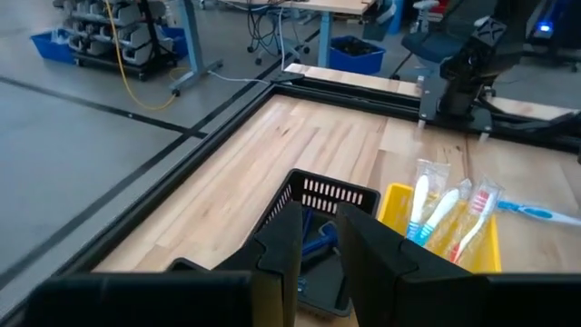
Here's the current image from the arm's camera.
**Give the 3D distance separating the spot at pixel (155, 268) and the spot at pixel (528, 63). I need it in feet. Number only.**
13.7

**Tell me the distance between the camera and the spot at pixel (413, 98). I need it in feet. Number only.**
2.0

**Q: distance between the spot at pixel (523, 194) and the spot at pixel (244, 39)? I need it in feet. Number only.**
12.6

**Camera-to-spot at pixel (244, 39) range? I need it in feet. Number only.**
12.3

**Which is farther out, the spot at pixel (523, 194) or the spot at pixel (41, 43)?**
spot at pixel (41, 43)

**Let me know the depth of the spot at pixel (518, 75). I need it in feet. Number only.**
9.6

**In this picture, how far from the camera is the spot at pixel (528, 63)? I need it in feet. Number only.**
10.5

